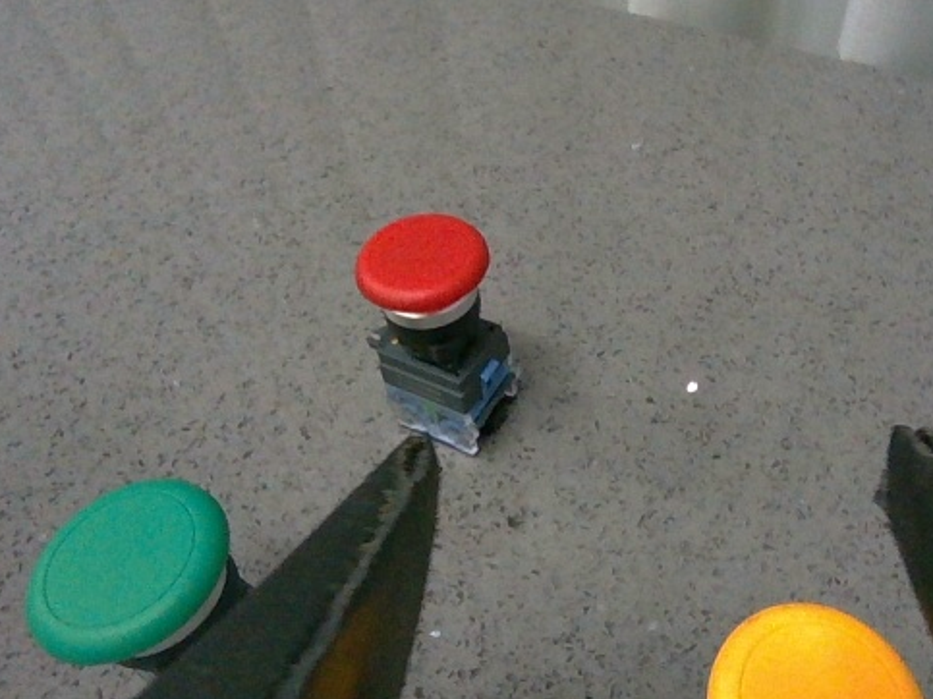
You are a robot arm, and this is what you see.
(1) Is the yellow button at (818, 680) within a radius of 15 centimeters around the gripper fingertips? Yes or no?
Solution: Yes
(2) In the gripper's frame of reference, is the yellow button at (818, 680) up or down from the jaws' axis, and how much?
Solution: Down 6.4 centimeters
